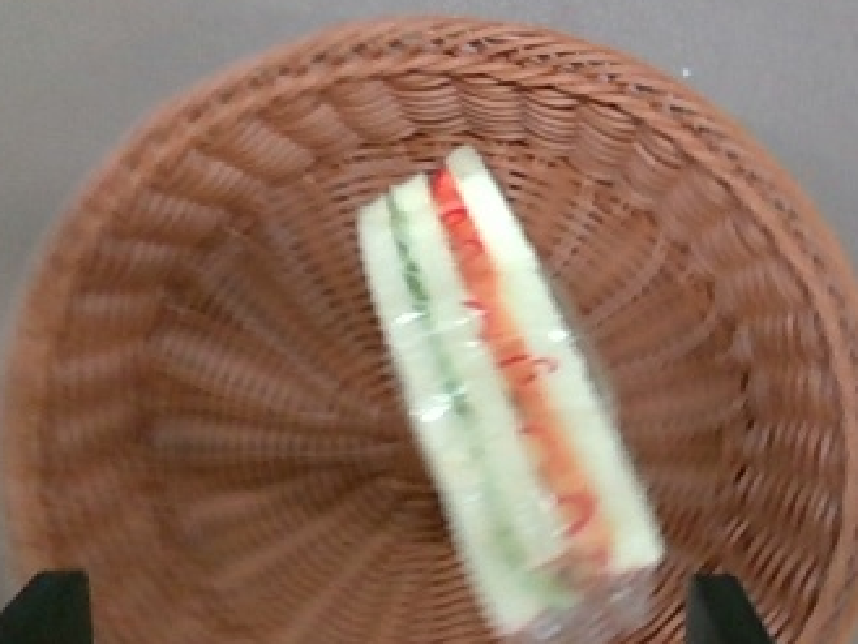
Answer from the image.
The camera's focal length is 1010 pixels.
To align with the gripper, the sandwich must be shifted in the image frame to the left.
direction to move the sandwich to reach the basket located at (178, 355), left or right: left
